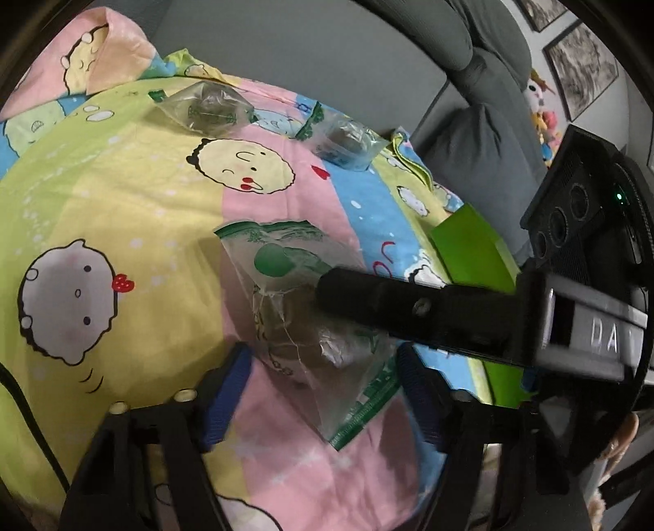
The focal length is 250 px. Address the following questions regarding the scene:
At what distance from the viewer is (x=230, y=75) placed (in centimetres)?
36.4

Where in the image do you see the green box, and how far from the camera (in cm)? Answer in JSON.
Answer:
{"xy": [473, 248], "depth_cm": 26.9}

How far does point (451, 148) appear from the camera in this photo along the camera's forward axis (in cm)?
54.9

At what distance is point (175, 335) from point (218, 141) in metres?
0.200

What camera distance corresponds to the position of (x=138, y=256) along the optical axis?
11.3cm

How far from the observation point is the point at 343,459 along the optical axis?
4.36 inches

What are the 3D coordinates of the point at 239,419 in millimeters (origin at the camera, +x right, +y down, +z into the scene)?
(-39, 64, 99)

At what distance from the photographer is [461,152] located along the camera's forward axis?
534 mm

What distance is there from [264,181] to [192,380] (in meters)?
0.174

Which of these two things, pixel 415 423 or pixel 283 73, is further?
pixel 283 73

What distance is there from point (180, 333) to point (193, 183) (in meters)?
0.118

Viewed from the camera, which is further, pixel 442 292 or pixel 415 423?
pixel 415 423

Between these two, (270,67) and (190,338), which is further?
(270,67)

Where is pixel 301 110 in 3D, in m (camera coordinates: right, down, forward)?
(-0.044, -0.333, 0.412)

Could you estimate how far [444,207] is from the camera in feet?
1.762

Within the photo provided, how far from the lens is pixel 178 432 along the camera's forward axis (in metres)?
0.052

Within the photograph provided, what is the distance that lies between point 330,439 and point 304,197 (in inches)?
7.66

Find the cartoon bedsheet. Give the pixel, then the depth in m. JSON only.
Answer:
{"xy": [123, 213], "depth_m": 0.118}

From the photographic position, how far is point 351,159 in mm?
292
